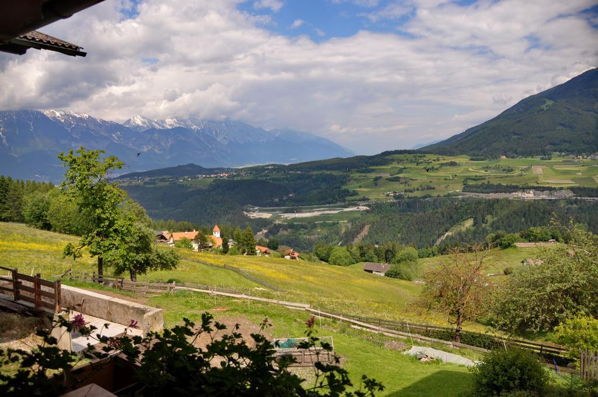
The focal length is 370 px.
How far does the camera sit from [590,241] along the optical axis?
88.2 ft

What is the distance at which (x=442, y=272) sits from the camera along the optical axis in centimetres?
2428

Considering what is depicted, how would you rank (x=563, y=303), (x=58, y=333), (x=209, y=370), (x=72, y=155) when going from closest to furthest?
(x=209, y=370), (x=58, y=333), (x=72, y=155), (x=563, y=303)

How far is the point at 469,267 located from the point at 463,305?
8.15 feet

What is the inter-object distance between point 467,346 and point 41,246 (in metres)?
44.2

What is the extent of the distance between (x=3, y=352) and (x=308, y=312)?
65.6ft

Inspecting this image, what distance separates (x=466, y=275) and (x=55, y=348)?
79.5 feet

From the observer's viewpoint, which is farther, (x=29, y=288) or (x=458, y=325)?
(x=458, y=325)

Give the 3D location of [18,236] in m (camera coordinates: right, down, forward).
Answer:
(-33.13, 4.46, 43.91)

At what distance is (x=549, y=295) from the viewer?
85.1ft

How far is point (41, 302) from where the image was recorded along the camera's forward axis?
33.7ft

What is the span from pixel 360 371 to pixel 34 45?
14.1m

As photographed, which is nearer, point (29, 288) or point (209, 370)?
point (209, 370)

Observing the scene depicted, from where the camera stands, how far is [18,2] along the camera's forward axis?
3.64 m

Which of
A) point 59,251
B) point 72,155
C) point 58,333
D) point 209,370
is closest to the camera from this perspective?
point 209,370

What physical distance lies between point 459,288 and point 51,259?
1393 inches

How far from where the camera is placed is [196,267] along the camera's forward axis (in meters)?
51.6

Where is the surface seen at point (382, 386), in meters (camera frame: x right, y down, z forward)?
(0.80, 1.80, 3.56)

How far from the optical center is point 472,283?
77.8 ft

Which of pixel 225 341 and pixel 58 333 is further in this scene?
pixel 58 333

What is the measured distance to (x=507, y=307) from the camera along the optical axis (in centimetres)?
2800

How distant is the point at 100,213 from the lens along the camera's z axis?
22.4m

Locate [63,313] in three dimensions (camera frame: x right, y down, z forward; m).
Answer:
(-6.49, 3.16, 10.23)
